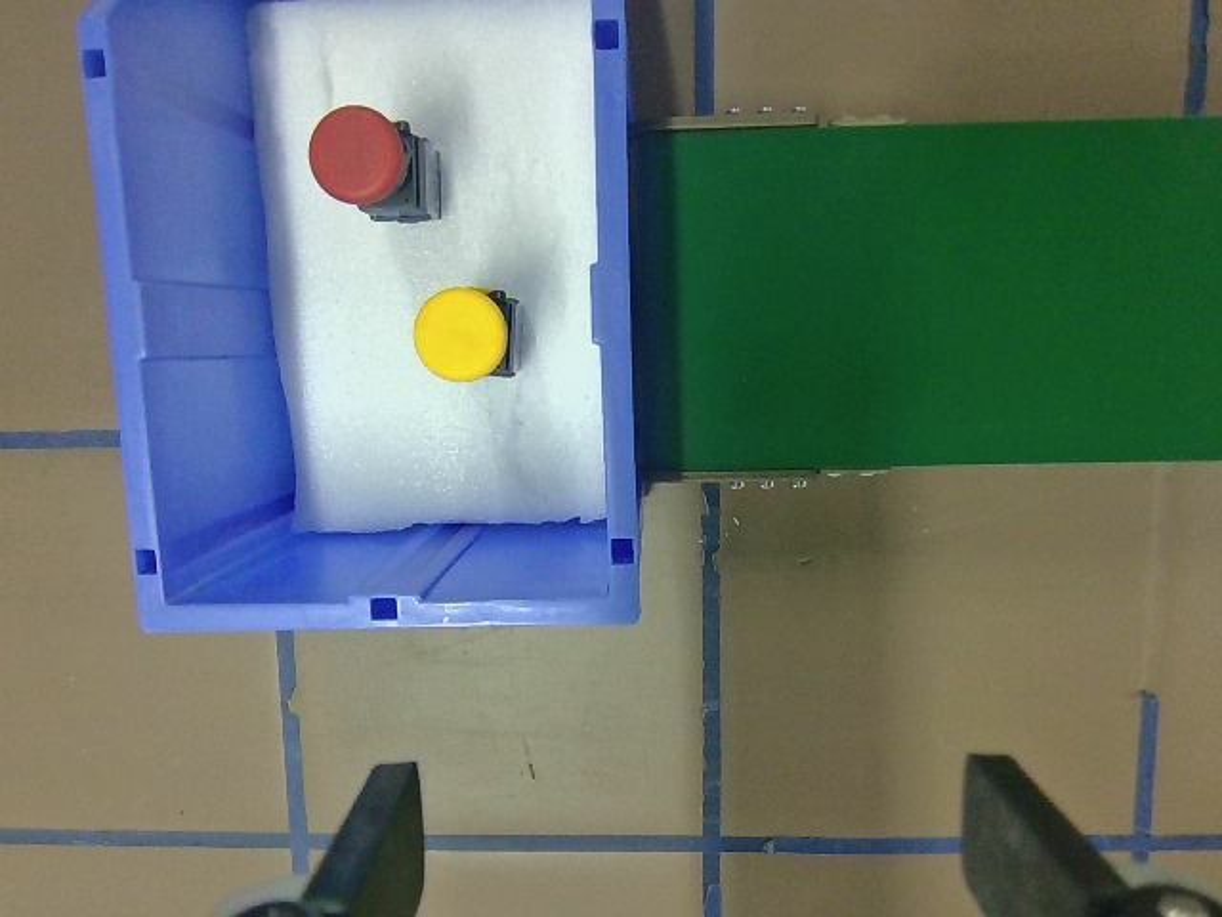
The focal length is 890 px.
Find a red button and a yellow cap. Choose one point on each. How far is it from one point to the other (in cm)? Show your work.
Red button: at (358, 153), depth ≈ 35.3 cm
Yellow cap: at (461, 323), depth ≈ 36.2 cm
Gap in the image plane ≈ 7.7 cm
Depth gap = 36.2 - 35.3 = 0.9 cm
Total distance = √(gap in the image plane² + depth gap²) = √(7.7² + 0.9²) = 7.8 cm
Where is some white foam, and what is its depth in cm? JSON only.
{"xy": [401, 447], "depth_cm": 44.7}
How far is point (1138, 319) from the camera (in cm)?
38.3
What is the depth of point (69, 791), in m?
0.519
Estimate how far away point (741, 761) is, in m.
0.497
